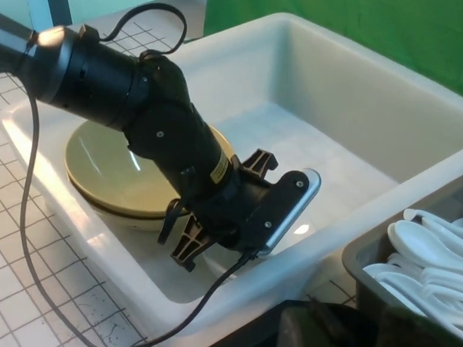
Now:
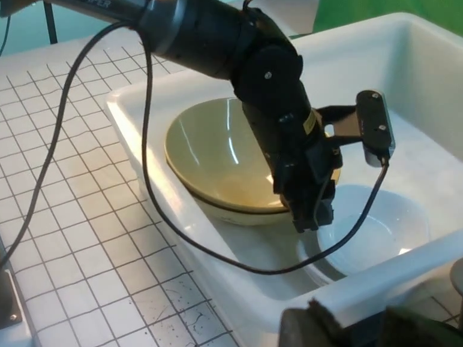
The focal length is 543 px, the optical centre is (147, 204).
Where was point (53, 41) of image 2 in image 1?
out of view
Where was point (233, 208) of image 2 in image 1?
[139, 216]
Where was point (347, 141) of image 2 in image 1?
moved
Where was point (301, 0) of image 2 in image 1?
[190, 3]
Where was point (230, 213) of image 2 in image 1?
[135, 221]
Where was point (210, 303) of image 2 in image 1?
[124, 312]
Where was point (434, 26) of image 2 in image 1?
[311, 24]
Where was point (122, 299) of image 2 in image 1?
[34, 320]
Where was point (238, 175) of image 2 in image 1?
[142, 182]
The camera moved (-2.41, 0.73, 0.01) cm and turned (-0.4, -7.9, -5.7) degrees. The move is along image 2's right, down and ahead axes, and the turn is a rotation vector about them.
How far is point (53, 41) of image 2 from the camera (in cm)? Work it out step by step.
Match in image 1: out of view, so can't triangulate
Depth by eye ≈ 102.7 cm
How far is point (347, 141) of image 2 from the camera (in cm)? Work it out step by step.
Match in image 1: it moved, so can't triangulate
Depth by eye ≈ 53.8 cm
